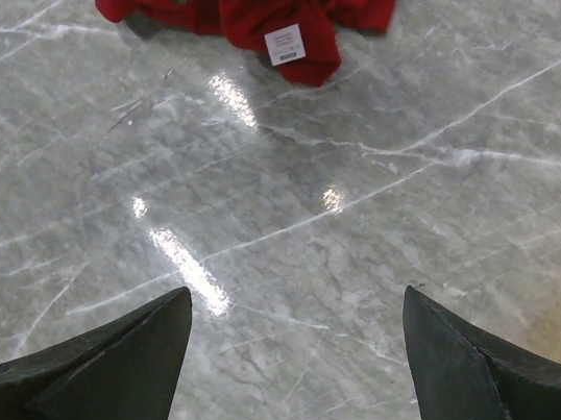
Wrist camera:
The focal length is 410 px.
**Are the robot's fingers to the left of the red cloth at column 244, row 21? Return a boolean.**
false

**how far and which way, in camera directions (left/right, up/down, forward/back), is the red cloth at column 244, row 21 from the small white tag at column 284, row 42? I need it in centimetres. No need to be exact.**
left: 3 cm, up: 2 cm and back: 0 cm

